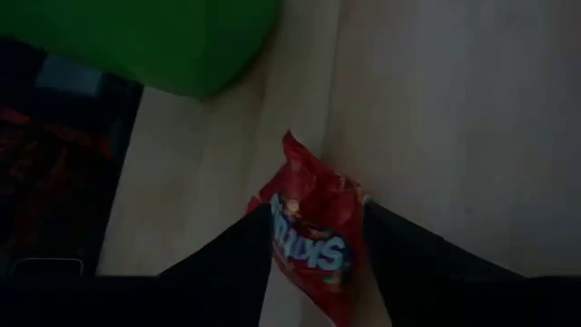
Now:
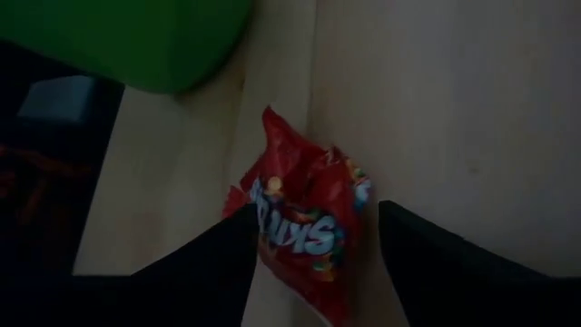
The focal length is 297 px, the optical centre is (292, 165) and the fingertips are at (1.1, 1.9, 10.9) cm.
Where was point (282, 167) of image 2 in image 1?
[300, 191]
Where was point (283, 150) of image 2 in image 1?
[301, 176]
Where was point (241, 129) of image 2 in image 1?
[261, 139]
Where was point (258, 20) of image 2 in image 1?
[281, 28]
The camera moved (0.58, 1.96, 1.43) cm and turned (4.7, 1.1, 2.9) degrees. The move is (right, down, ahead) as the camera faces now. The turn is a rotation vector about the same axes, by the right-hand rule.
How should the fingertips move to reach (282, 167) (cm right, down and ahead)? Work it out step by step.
In image 1: (300, 191)
Lens distortion: small
With the camera's turn undone = (300, 191) rotated by (-4.7, -1.1, -2.9) degrees = (296, 215)
Parallax in y = 215 - 167 = 48 px
Pixels from centre = 215 - 165 = 50 px
Depth = (focal length * move down - pixels from centre * move ahead) / parallax = (297 * 1.96 - 50 * 1.43) / 48 = (582.12 - 71.5) / 48 = 510.62 / 48 = 10.6 cm
Right of the camera = (x - centre x) * depth / focal length = (282 - 292) * 10.6 / 297 = -0.4 cm
Down from the camera = (y - centre y) * depth / focal length = (167 - 165) * 10.6 / 297 = 0.1 cm
From the fingertips = (right, down, depth) - fingertips = (-0.4, 0.1, 10.6) - (1.1, 1.9, 10.9) = (-1.5, -1.8, -0.3) cm
Is that point where the fingertips would close? maybe
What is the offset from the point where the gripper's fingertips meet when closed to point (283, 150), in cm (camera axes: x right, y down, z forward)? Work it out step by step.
In image 1: (301, 176)
Lens distortion: small
With the camera's turn undone = (301, 176) rotated by (-4.7, -1.1, -2.9) degrees = (297, 200)
Parallax in y = 200 - 150 = 50 px
Pixels from centre = 200 - 165 = 35 px
Depth = (focal length * move down - pixels from centre * move ahead) / parallax = (297 * 1.96 - 35 * 1.43) / 50 = (582.12 - 50.05) / 50 = 532.07 / 50 = 10.6 cm
Right of the camera = (x - centre x) * depth / focal length = (283 - 292) * 10.6 / 297 = -0.3 cm
Down from the camera = (y - centre y) * depth / focal length = (150 - 165) * 10.6 / 297 = -0.5 cm
From the fingertips = (right, down, depth) - fingertips = (-0.3, -0.5, 10.6) - (1.1, 1.9, 10.9) = (-1.4, -2.4, -0.3) cm
Is that point where the fingertips would close? no
